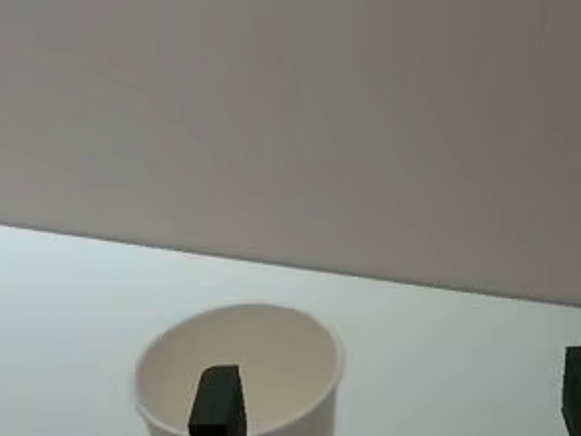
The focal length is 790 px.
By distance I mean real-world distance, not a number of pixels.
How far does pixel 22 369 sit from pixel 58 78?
8.55 inches

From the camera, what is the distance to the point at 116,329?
577mm

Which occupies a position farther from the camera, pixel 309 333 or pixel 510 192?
pixel 510 192

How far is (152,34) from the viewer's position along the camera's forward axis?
56.7 cm

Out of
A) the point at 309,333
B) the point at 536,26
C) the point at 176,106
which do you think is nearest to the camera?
the point at 309,333

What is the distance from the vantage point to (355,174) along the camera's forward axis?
1.854ft

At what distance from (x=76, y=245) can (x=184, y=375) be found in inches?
12.84

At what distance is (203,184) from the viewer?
619 millimetres

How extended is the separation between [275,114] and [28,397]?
24.3cm

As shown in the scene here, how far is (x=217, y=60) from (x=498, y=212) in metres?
0.225

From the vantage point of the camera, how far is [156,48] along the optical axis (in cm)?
57.3

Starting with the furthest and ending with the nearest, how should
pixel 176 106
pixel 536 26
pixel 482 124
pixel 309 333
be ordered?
pixel 176 106 > pixel 482 124 > pixel 536 26 > pixel 309 333

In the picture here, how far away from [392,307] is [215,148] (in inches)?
6.98

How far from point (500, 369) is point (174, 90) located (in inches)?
11.96

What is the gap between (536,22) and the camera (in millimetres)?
461

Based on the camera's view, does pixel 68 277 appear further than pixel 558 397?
Yes

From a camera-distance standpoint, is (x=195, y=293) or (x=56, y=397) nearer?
(x=56, y=397)

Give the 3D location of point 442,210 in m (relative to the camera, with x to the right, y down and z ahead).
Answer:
(0.109, -0.006, 0.553)

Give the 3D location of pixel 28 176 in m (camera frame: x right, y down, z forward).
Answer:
(-0.215, -0.036, 0.680)

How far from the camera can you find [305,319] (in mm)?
371

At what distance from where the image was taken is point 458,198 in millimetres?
544

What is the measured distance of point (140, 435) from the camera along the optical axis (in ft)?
1.596

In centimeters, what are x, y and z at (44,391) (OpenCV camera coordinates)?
(-15.3, 10.8, 52.6)
